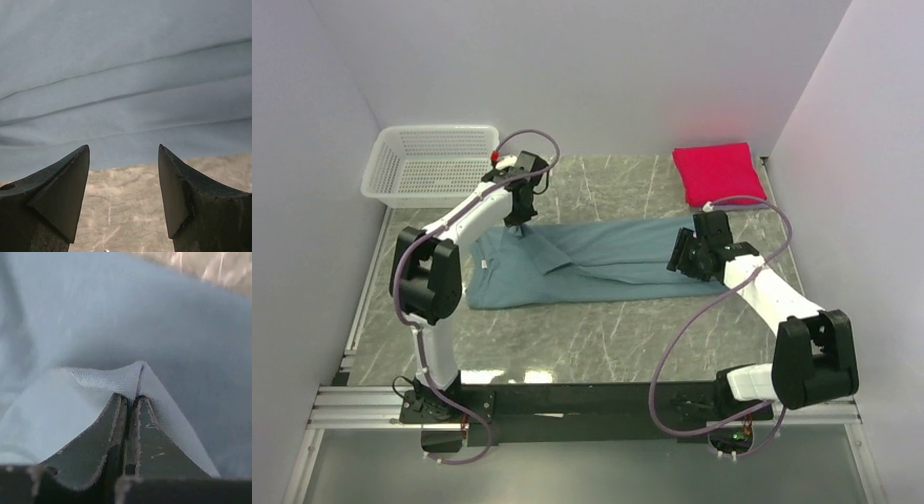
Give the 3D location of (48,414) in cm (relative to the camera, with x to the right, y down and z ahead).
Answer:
(-4.7, 2.2, 23.9)

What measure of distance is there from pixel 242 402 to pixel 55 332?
0.124 m

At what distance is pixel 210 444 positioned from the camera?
0.244m

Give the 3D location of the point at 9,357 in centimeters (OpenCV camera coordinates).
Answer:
(-7.2, -1.3, 24.0)

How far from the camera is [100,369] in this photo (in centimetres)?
23.6

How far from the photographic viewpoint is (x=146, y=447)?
93 millimetres

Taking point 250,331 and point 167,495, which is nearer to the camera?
point 167,495

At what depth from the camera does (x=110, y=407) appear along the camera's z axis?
127 millimetres

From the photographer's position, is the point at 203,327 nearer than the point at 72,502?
No

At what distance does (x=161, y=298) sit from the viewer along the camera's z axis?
0.740 feet

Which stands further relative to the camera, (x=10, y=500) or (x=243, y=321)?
(x=243, y=321)

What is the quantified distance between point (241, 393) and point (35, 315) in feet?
0.447

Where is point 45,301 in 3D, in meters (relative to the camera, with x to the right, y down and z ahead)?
(-0.049, -0.047, 0.234)

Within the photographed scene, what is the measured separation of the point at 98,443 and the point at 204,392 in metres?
0.152

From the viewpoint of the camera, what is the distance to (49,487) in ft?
0.135

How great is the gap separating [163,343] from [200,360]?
25 millimetres

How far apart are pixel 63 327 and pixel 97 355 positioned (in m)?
0.027

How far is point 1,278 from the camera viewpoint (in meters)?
0.231

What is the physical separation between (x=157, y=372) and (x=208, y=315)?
4.6 centimetres

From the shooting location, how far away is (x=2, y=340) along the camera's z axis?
0.780ft

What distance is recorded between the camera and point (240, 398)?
236 millimetres
